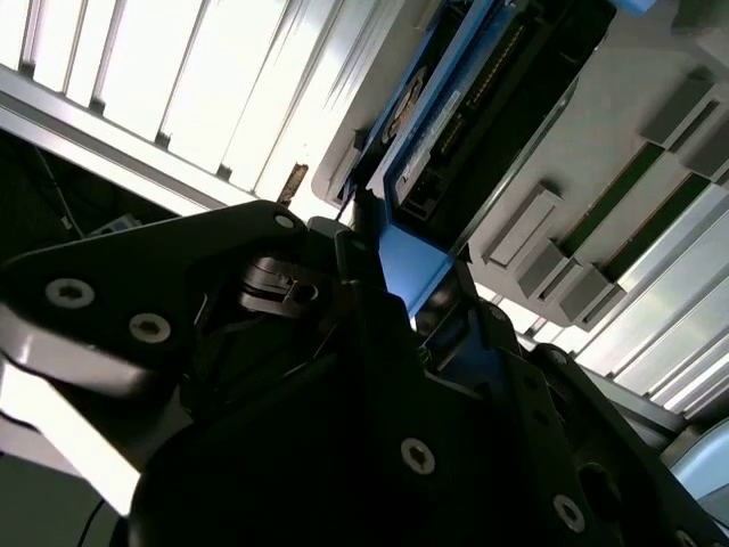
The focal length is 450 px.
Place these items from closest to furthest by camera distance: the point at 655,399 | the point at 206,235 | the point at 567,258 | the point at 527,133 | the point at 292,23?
the point at 206,235 → the point at 527,133 → the point at 292,23 → the point at 567,258 → the point at 655,399

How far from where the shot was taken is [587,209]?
0.273 meters

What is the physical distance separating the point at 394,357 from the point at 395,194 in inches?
2.68

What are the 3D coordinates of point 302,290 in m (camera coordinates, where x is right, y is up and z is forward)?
(-0.014, -0.004, 0.106)

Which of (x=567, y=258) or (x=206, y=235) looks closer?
(x=206, y=235)

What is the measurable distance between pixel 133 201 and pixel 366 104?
42.60 inches

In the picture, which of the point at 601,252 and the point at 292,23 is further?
the point at 601,252

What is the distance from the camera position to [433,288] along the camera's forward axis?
13.6 cm

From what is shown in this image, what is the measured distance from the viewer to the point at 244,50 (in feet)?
0.795

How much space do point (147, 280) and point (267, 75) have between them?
207 millimetres

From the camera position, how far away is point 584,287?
0.287m

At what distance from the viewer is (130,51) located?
0.244 meters

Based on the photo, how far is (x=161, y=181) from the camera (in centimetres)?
27.9

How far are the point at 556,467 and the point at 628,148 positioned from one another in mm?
240

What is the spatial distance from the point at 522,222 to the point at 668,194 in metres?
0.089

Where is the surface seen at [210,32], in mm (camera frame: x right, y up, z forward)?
(-81, 127, 238)

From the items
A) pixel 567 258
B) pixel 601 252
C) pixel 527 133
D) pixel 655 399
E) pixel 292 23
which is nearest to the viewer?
pixel 527 133

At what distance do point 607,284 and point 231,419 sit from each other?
26.7 cm

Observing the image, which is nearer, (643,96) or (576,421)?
(576,421)

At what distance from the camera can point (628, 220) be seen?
0.903 feet

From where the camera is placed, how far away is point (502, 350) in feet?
0.330

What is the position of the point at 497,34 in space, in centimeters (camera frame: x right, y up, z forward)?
(3.6, 6.3, 11.9)

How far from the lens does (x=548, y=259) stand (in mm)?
275
